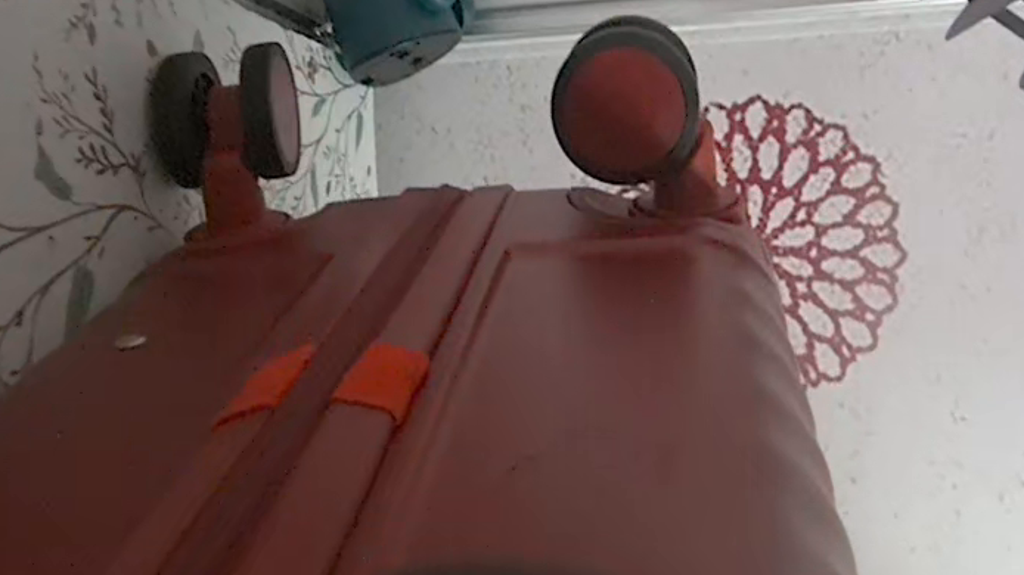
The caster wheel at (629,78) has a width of 5.7 centimetres.
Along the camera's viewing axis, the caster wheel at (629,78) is 38.6 centimetres out.
